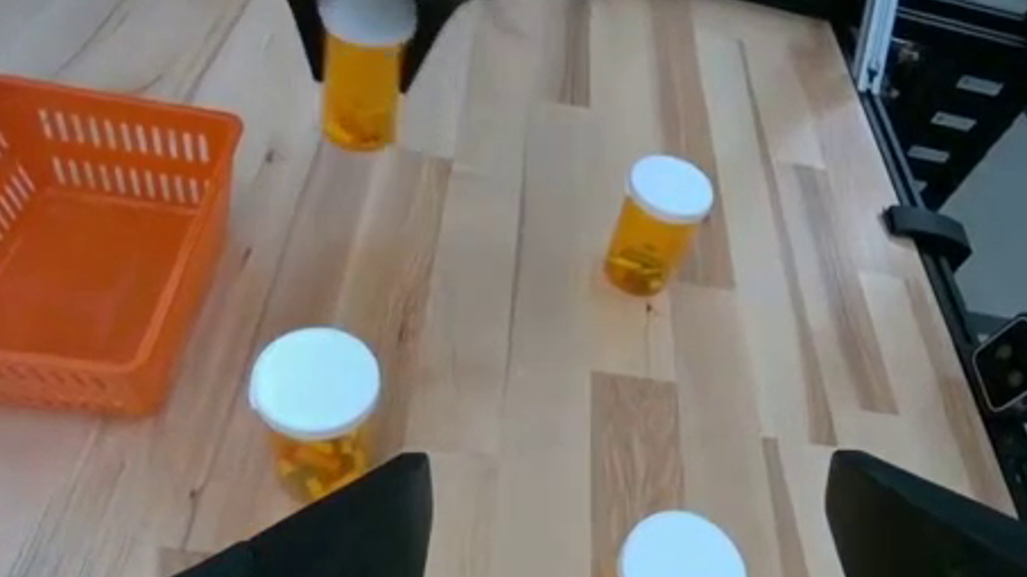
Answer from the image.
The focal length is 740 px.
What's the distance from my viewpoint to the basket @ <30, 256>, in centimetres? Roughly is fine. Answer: 34 cm
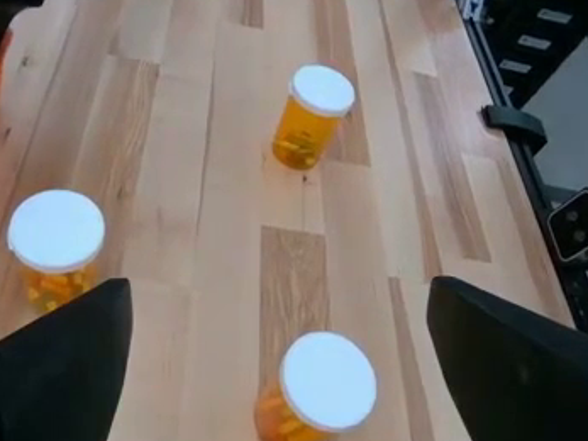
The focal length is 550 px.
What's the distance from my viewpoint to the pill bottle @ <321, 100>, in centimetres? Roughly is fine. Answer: 37 cm
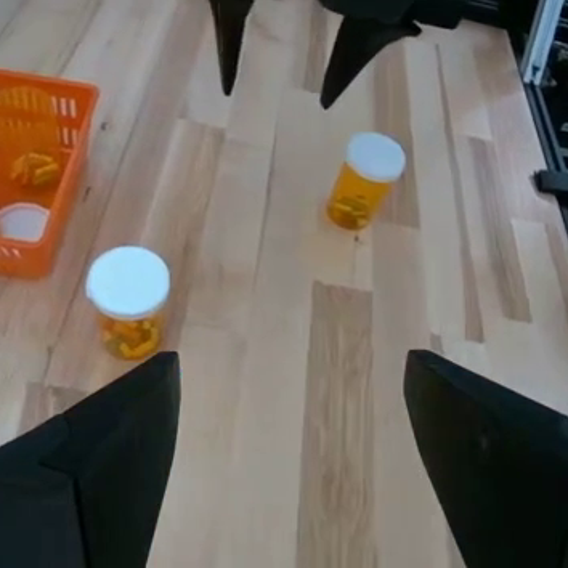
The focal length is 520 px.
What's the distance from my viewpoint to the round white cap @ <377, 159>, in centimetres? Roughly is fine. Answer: 38 cm
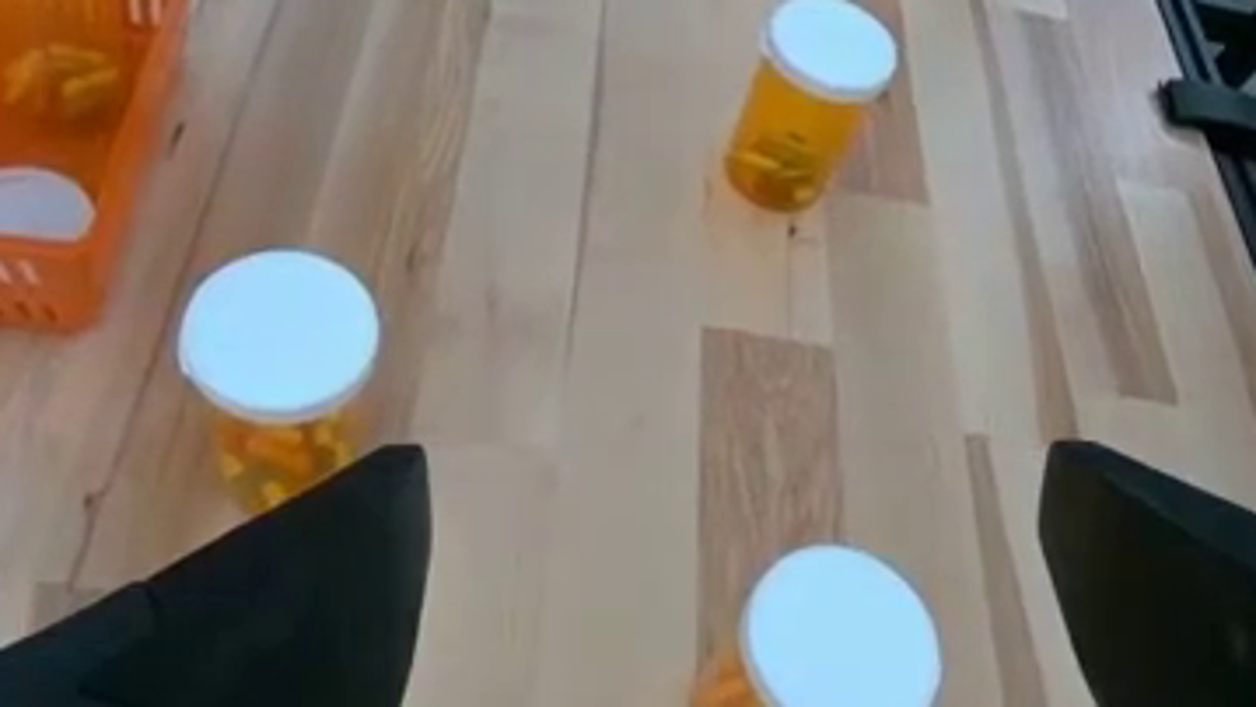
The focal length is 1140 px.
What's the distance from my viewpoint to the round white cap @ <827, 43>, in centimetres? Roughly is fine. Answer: 38 cm
